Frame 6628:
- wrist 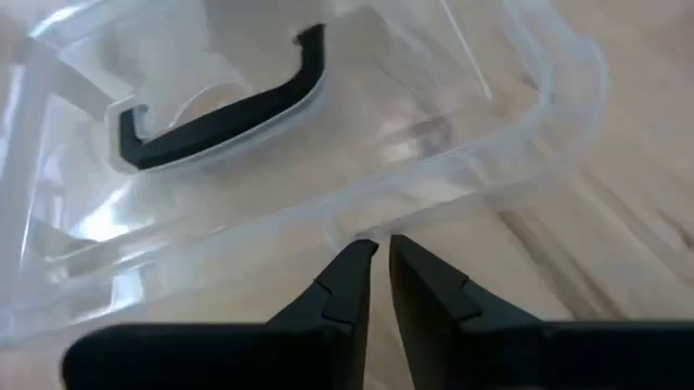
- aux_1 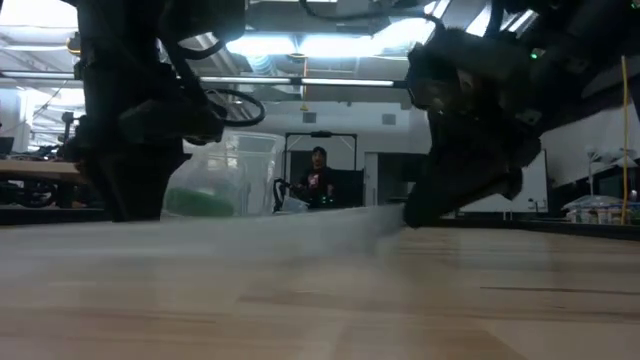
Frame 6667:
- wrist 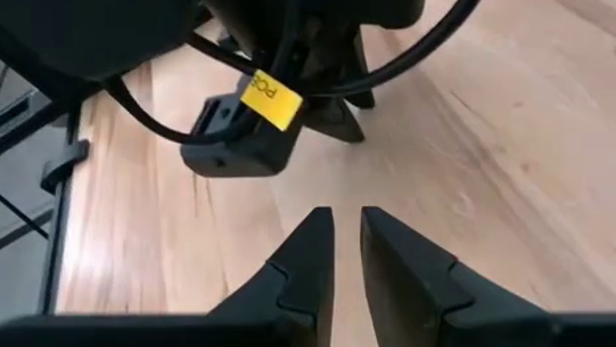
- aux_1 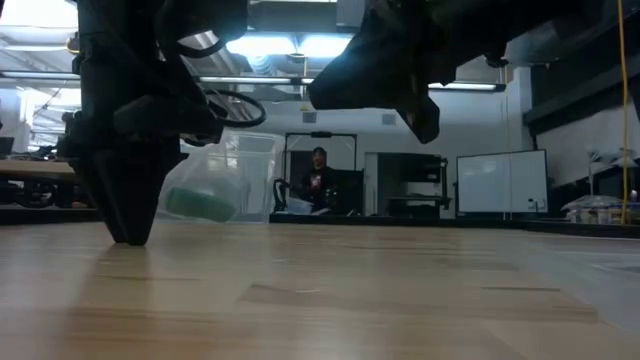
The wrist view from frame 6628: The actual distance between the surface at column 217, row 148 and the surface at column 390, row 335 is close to 12.1 centimeters.
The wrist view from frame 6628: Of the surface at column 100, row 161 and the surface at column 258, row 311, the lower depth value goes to the surface at column 258, row 311.
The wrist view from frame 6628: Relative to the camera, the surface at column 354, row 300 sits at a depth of 6.6 centimeters.
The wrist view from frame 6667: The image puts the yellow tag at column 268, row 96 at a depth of 17.1 centimeters.
